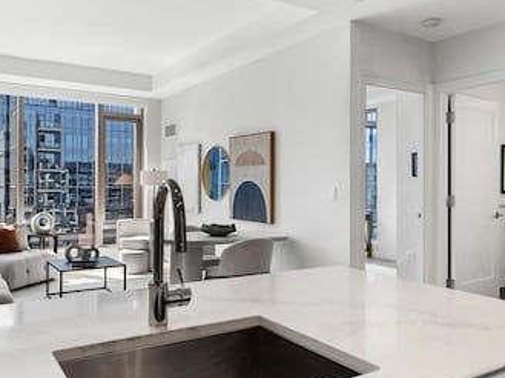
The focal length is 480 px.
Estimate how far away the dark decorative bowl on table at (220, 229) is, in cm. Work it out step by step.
Edge pixels: (200, 229), (236, 229)
Actual span ≈ 35.6 cm
Span in the image = 236 − 200 = 36 px
Depth = focal length × actual span ÷ span in the image = 480 × 35.6 ÷ 36 = 474.7 cm
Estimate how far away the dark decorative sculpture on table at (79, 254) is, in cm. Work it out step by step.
Edge pixels: (64, 254), (99, 254)
Actual span ≈ 35.0 cm
Span in the image = 99 − 64 = 35 px
Depth = focal length × actual span ÷ span in the image = 480 × 35.0 ÷ 35 = 480.0 cm
